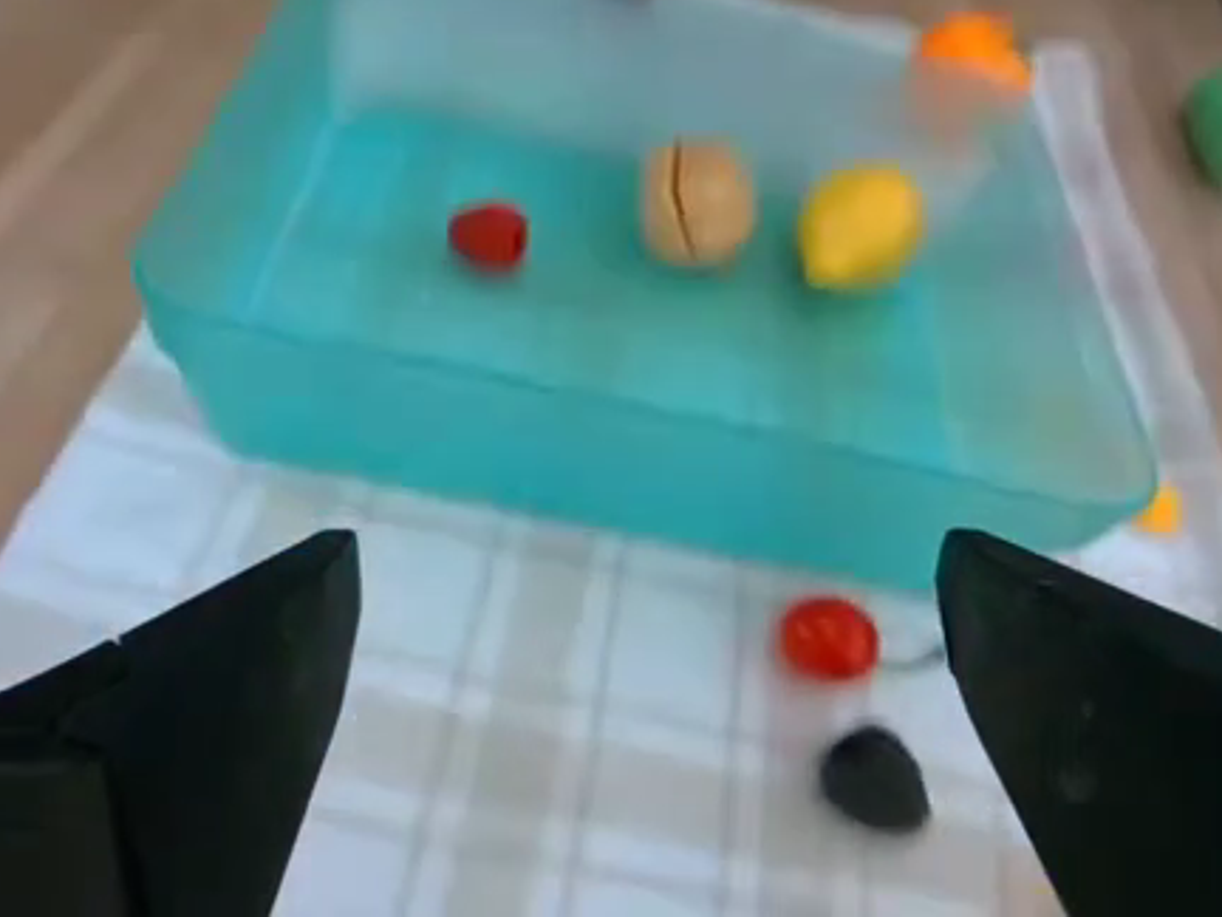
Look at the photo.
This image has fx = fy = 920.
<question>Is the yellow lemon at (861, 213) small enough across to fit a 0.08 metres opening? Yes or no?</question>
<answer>Yes.</answer>
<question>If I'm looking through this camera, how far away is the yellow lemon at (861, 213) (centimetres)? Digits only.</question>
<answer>31.6</answer>
